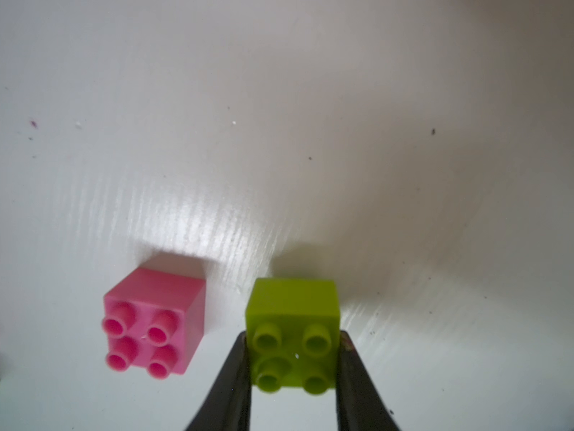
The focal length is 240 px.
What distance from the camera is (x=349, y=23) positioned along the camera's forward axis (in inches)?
2.93

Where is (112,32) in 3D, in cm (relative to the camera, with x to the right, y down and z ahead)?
(-5.5, -5.4, 7.6)

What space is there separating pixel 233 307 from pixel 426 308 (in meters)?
0.086

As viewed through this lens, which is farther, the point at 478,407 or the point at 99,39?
the point at 478,407

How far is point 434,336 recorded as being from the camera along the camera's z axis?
0.111 meters

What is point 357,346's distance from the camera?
0.115 meters

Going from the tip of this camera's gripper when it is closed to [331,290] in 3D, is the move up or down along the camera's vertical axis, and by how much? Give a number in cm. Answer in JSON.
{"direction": "up", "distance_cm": 2.3}

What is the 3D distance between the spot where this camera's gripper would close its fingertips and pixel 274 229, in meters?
0.045

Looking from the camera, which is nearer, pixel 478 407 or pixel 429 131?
pixel 429 131

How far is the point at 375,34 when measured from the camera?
7.5cm

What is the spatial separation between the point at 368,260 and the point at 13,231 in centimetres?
14.5

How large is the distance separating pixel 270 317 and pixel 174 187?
2.25 inches

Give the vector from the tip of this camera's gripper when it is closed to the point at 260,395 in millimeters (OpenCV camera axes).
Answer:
(-16, 38, 31)

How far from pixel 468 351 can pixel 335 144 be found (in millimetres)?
112

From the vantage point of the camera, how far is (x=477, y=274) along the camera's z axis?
0.101 m

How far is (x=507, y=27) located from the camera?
0.074 meters

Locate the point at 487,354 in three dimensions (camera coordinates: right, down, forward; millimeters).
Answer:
(95, 61, 113)

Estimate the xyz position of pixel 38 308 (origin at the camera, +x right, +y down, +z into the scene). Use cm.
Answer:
(-11.2, 3.9, 11.1)

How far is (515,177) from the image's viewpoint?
8.7cm

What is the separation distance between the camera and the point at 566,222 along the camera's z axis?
9.2 centimetres

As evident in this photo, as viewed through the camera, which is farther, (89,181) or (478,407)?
(478,407)

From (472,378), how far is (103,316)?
178 mm

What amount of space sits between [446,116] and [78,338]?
179 mm

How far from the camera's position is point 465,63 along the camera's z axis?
77 mm

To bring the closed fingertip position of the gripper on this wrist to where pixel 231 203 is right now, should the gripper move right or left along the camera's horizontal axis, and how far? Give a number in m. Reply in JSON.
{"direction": "left", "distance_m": 0.024}
